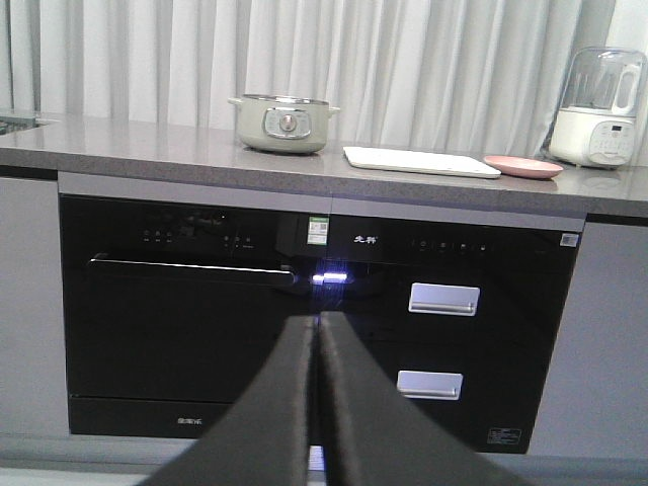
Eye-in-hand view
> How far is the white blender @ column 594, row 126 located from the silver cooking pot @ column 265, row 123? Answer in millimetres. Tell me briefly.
Estimated: 997 mm.
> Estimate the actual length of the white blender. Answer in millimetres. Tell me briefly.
My estimate is 369 mm.
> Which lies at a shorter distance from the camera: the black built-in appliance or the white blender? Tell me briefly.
Should be the black built-in appliance.
